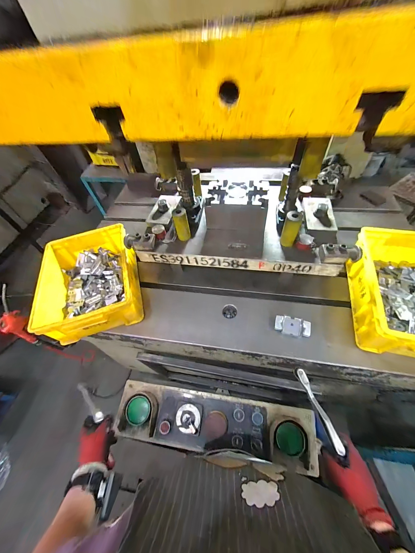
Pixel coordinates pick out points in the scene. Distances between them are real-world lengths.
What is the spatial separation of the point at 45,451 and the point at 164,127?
5.771ft

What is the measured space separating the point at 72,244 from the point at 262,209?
655mm

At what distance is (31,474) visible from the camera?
3.792 feet

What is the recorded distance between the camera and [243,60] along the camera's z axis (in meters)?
0.20

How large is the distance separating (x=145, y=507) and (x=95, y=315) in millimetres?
411

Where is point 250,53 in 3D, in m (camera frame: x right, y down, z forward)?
(0.041, -0.210, 0.197)

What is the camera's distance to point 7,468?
1339 mm

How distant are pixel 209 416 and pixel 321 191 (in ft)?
2.60

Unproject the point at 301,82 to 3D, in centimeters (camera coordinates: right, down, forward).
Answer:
(9.3, -19.2, 20.8)

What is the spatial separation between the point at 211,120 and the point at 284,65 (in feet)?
0.28

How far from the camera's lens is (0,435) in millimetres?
1318

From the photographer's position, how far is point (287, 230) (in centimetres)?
56.9

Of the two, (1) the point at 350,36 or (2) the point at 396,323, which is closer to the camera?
(1) the point at 350,36

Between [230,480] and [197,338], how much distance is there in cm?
37.8

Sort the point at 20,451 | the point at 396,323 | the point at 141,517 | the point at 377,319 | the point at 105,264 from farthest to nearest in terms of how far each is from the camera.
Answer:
the point at 20,451
the point at 105,264
the point at 396,323
the point at 377,319
the point at 141,517

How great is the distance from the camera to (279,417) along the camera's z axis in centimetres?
57.5

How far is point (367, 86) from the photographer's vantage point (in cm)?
20.3

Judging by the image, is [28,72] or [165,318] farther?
[165,318]

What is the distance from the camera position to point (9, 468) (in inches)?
52.83

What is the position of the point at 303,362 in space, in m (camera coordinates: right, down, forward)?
(0.260, 0.233, 0.567)

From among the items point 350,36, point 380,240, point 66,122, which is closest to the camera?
point 350,36

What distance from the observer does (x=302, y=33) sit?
18.2 cm
